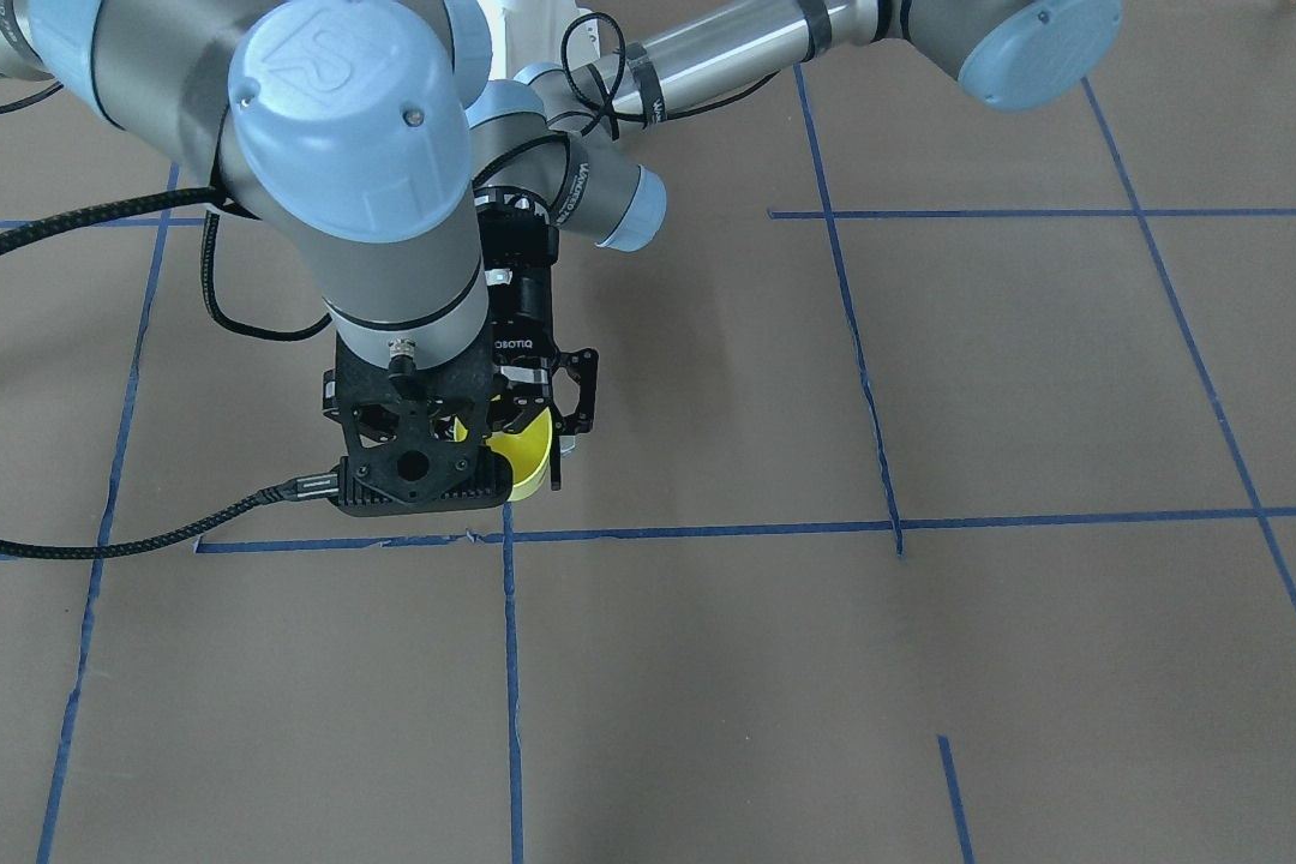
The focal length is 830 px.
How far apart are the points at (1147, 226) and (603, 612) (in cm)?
84.8
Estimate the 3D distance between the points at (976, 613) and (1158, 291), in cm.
50.3
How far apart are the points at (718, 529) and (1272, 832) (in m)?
0.561
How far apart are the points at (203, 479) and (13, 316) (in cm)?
30.6
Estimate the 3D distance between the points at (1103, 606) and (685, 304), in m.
0.533
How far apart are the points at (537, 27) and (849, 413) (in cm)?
56.1
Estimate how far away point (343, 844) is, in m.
0.720
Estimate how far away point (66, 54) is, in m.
0.322
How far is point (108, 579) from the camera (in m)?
0.802
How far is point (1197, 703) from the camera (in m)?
0.797
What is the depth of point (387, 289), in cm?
33.1
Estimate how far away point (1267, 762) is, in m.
0.779
